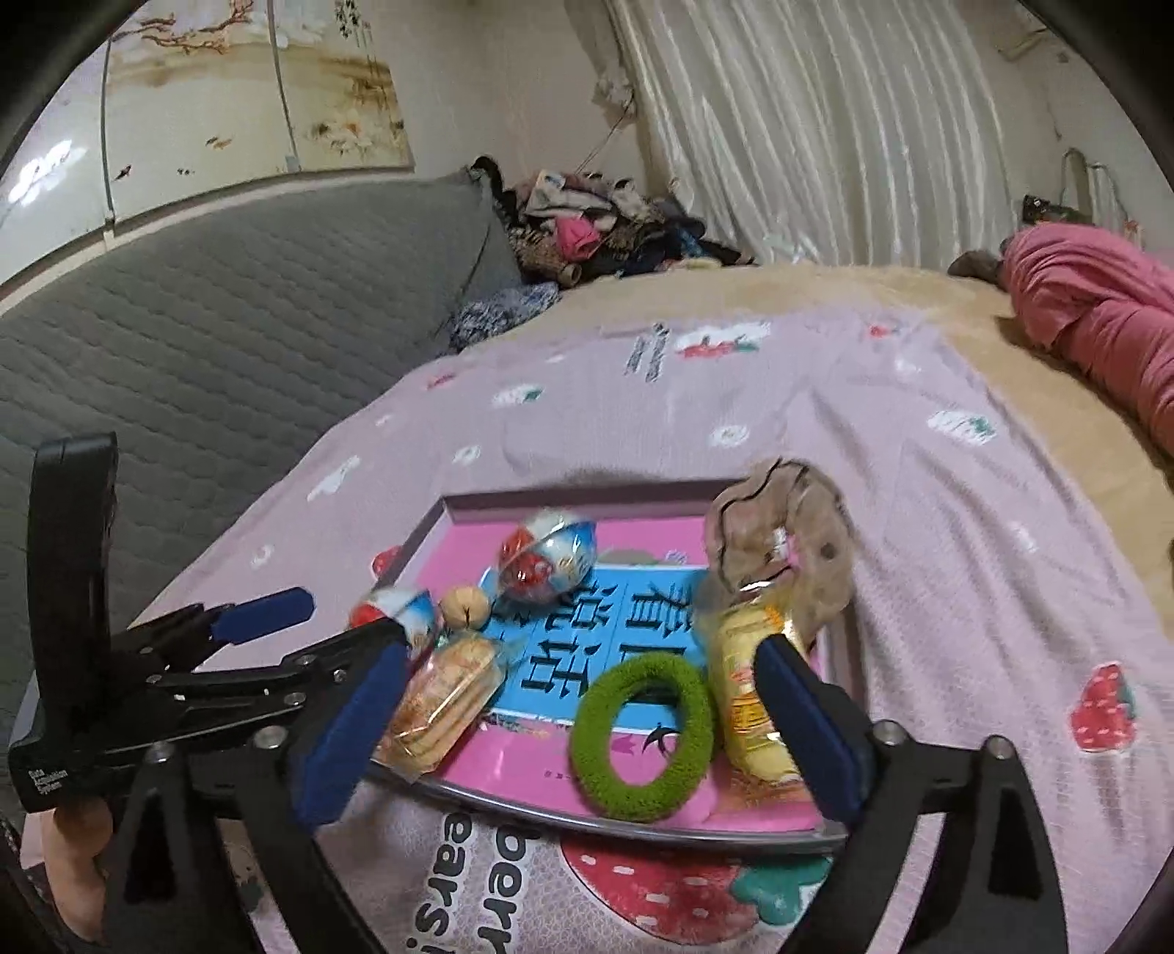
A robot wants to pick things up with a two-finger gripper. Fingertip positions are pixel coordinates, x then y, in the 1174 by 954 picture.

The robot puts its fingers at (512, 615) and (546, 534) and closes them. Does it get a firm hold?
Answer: Yes

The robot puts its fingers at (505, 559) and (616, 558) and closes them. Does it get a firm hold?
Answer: Yes

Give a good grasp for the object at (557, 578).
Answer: [[488, 595], [617, 541]]

